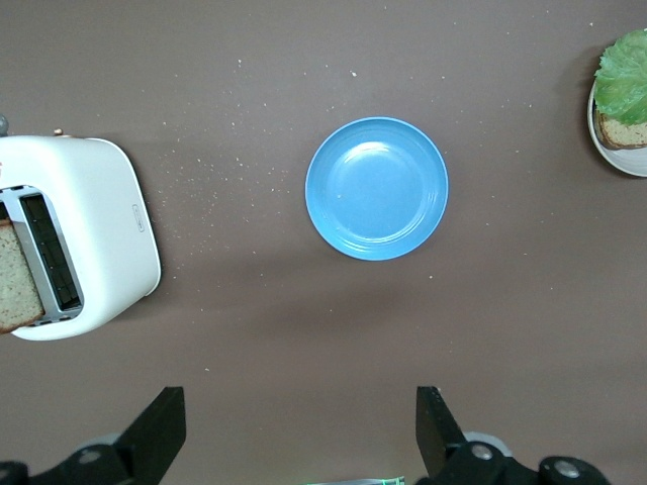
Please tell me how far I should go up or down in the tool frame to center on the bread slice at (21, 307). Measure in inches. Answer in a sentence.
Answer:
The gripper's vertical error to the bread slice at (21, 307), expressed in its own frame, is 0.8 inches down.
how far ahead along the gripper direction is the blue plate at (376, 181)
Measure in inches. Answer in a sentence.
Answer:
Looking down the gripper's axis, the fingertips are behind the blue plate at (376, 181) by 15.8 inches.
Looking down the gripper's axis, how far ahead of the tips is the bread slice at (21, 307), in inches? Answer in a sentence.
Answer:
For the fingertips to be even with the bread slice at (21, 307), the arm must advance 9.3 inches.
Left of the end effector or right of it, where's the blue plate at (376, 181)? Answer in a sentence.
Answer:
To center on the blue plate at (376, 181), the arm must translate right.
